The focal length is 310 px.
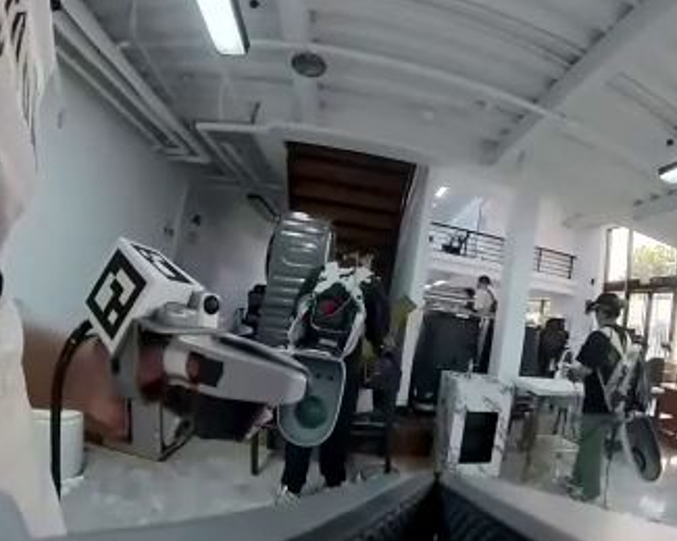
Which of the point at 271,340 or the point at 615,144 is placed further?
the point at 271,340

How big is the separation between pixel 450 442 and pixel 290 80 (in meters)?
3.081

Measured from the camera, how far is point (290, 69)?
7.762ft

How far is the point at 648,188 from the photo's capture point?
2229mm

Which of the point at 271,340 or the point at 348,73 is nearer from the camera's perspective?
the point at 348,73

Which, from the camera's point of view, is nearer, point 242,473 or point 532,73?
point 532,73

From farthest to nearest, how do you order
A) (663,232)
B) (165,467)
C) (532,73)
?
(663,232) > (165,467) > (532,73)

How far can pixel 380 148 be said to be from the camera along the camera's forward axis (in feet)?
9.374

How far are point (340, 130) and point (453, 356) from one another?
2310mm

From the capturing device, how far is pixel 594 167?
2.357m

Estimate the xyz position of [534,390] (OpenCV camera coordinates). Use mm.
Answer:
(1534, 950, 2052)

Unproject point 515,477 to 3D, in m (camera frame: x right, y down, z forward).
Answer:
(1.339, 1.671, 1.896)

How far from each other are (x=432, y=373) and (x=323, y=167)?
2394 mm

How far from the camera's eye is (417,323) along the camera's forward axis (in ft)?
9.527

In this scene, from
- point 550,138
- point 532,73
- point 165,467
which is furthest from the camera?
point 550,138

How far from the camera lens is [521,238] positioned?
2.571 m

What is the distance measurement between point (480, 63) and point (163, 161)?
3247 millimetres

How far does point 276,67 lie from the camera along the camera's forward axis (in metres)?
2.377

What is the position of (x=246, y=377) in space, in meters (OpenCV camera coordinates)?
(-0.067, 0.073, 0.220)

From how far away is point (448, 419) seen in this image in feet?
6.918

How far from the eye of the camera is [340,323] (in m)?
1.683

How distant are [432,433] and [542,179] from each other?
2.691 metres

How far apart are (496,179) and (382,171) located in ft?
3.945
